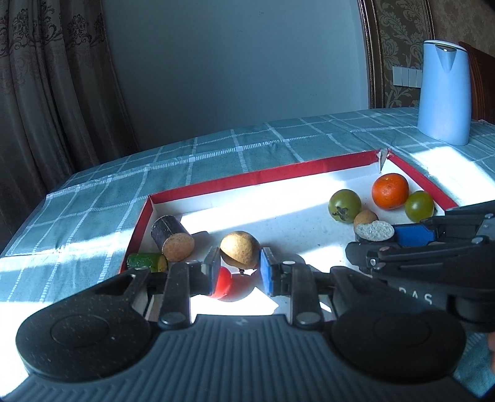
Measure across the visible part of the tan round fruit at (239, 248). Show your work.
Real span ≈ 3.1 cm
Edge pixels: (239, 231), (239, 269)
Apparent span = 269 - 231 = 38 px
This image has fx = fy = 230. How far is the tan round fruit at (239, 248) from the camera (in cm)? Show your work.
Distance from the camera = focal length · real span / apparent span = 230 · 3.1 / 38 = 18.8 cm
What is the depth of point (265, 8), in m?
0.782
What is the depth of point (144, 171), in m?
0.421
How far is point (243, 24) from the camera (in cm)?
83.9
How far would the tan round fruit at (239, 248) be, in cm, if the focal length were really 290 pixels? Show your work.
Distance from the camera = focal length · real span / apparent span = 290 · 3.1 / 38 = 23.7 cm
